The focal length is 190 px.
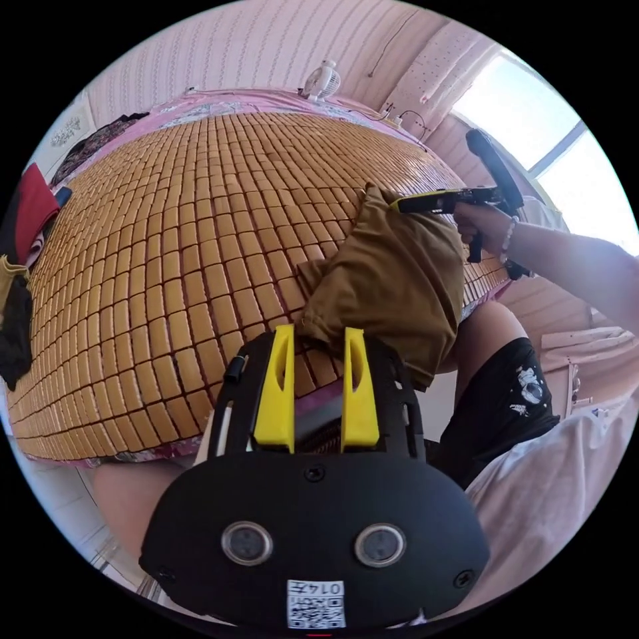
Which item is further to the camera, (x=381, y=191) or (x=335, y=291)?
(x=381, y=191)

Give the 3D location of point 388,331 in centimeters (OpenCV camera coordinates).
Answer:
(6.2, 0.4, 17.0)

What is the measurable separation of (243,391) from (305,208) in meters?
0.23

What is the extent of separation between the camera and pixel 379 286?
0.18m

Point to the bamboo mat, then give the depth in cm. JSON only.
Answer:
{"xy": [180, 220], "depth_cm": 15.9}

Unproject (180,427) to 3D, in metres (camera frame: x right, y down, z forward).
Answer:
(-0.116, 0.083, 0.114)

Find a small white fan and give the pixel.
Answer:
(325,76)

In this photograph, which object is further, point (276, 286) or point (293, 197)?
point (293, 197)

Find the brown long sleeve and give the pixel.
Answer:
(393, 286)

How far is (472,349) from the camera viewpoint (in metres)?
0.27

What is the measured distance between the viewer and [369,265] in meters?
0.18

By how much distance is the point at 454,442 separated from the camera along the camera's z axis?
0.669 ft

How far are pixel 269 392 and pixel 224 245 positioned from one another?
162mm

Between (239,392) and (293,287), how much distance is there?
0.395 feet

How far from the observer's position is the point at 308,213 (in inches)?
8.27

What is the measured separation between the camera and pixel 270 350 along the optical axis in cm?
9.7

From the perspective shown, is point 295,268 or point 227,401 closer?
point 227,401

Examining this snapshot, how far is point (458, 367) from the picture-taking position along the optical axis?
0.984ft

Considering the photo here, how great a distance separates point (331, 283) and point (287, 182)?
18.1 centimetres

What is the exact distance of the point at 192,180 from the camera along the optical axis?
0.598 ft
